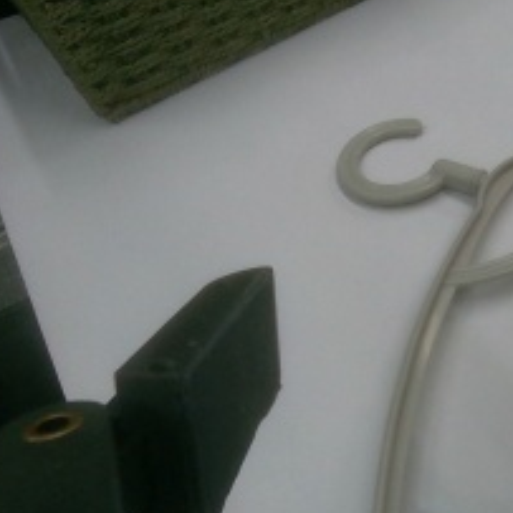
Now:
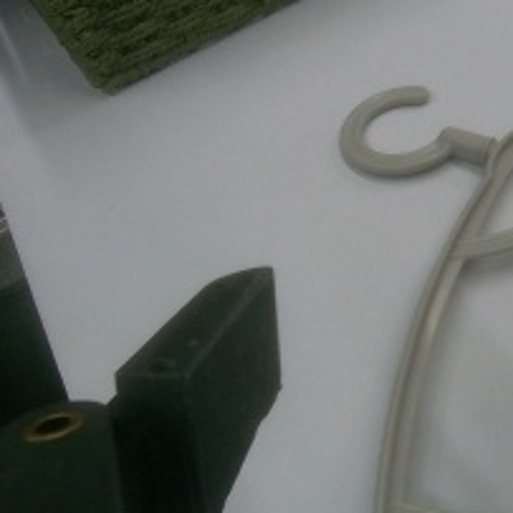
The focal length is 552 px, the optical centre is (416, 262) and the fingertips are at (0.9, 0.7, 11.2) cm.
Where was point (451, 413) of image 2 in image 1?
[444, 433]
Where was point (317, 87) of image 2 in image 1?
[314, 118]
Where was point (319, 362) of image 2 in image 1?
[317, 385]
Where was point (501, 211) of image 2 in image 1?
[492, 239]
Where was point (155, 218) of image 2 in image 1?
[156, 241]
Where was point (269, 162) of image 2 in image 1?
[268, 190]
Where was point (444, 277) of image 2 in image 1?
[437, 303]
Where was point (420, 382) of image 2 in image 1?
[415, 404]
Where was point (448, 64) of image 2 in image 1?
[441, 98]
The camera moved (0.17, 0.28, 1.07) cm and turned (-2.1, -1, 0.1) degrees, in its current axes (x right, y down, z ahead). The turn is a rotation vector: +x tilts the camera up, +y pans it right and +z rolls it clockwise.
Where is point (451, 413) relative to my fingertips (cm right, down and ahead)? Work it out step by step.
Same point in image 1: (444, 433)
Lens distortion: small
Corrected for the turn = (444, 433) rotated by (2.1, 1, -0.1) degrees = (454, 411)
Shift in x = 454 - 451 = 3 px, too small to triangulate
Estimated depth ≈ 19.3 cm
Right of the camera = (x - centre x) · depth / focal length = (451 - 416) · 19.3 / 552 = 1.2 cm
Down from the camera = (y - centre y) · depth / focal length = (413 - 262) · 19.3 / 552 = 5.3 cm
Offset = (right, down, depth) - fingertips = (1.2, 5.3, 19.3) - (0.9, 0.7, 11.2) = (0.3, 4.6, 8.1) cm
Would closing now pinch that exact spot? no
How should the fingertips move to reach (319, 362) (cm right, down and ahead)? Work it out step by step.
Same point in image 1: (317, 385)
Lens distortion: small, but the point shifts too little to triangulate reliably
Estimated depth ≈ 21.0 cm
Right of the camera = (x - centre x) · depth / focal length = (319 - 416) · 21.0 / 552 = -3.7 cm
Down from the camera = (y - centre y) · depth / focal length = (362 - 262) · 21.0 / 552 = 3.8 cm
Offset = (right, down, depth) - fingertips = (-3.7, 3.8, 21.0) - (0.9, 0.7, 11.2) = (-4.6, 3.1, 9.8) cm
Would closing now pinch that exact spot? no
